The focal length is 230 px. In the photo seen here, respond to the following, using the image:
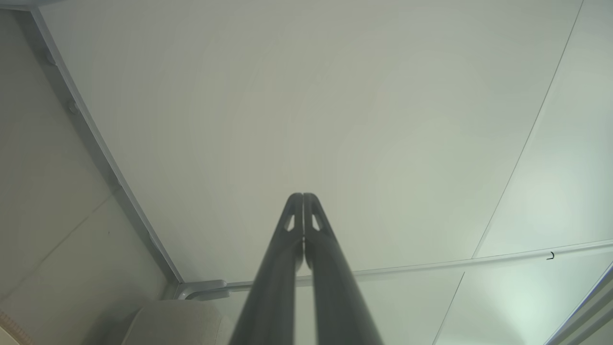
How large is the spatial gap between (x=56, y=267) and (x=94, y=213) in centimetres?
16.8

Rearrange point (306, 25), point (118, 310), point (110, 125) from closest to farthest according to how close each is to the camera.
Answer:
1. point (306, 25)
2. point (110, 125)
3. point (118, 310)

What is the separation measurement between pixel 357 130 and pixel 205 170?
43.1cm

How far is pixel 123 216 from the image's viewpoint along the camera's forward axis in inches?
29.35

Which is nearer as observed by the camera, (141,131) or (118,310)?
(141,131)

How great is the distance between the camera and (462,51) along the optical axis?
20.74 inches

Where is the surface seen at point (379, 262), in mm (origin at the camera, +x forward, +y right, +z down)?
(921, 287, 314)

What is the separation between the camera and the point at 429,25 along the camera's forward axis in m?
0.497

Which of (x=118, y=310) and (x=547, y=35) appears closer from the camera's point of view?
(x=547, y=35)

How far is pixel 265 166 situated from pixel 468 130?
0.572 meters

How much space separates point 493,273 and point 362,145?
0.862 m

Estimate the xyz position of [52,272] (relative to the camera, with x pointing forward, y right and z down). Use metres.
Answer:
(0.495, -0.580, 0.202)

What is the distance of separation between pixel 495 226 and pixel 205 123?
1026 mm

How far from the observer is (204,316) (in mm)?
613

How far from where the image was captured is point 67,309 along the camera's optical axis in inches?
20.51

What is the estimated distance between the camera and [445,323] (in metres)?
1.181

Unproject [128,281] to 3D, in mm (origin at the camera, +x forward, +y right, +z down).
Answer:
(736, -582, 319)

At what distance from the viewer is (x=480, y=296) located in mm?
1055

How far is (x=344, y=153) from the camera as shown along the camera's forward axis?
2.146ft

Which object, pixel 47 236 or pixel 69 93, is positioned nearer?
pixel 47 236

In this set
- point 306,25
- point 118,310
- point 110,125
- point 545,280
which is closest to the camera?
point 306,25

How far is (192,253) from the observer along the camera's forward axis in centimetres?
82.9

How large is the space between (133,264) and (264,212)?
48.8 centimetres
